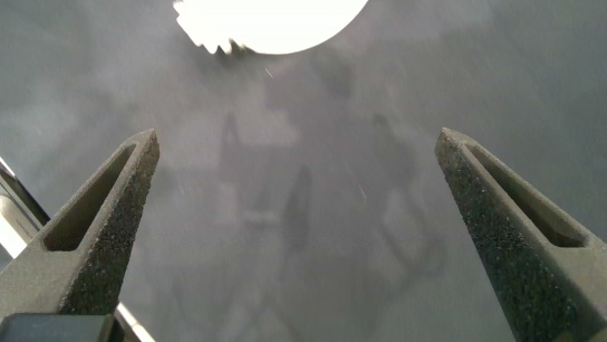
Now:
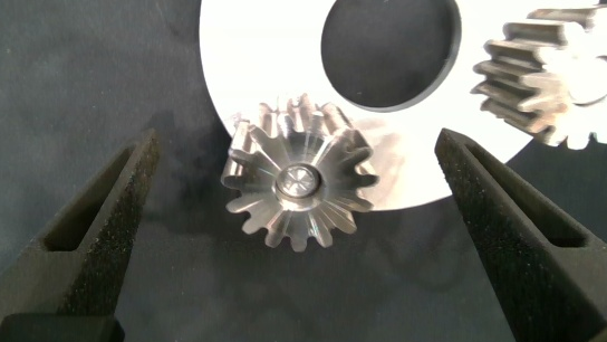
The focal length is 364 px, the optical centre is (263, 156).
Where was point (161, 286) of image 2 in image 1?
[167, 140]
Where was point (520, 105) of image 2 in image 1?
out of view
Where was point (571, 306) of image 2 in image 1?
on the gripper
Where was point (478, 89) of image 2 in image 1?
out of view
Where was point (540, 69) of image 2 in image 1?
out of view
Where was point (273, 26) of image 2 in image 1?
out of view
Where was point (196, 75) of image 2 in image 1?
out of view
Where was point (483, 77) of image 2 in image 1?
out of view
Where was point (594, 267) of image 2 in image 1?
on the gripper
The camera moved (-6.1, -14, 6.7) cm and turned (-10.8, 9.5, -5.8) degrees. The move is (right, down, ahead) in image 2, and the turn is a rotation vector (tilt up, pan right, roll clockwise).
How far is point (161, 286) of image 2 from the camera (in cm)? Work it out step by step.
In image 1: (167, 140)
Lens distortion: small
Corrected for the turn = (167, 140) rotated by (10.8, -9.5, 5.8) degrees = (101, 53)
Disparity in y = 53 − 286 = -233 px
Pixels from centre = 53 − 156 = -103 px
Depth = (focal length × move down − pixels from centre × move ahead) ÷ disparity = (364 × (-14) − (-103) × 6.7) ÷ (-233) = (-5096 − (-690.1)) ÷ (-233) = -4405.9 ÷ (-233) = 18.9 cm
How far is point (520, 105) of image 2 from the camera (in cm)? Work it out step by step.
In image 1: out of view, so can't triangulate
Depth by eye ≈ 11.1 cm
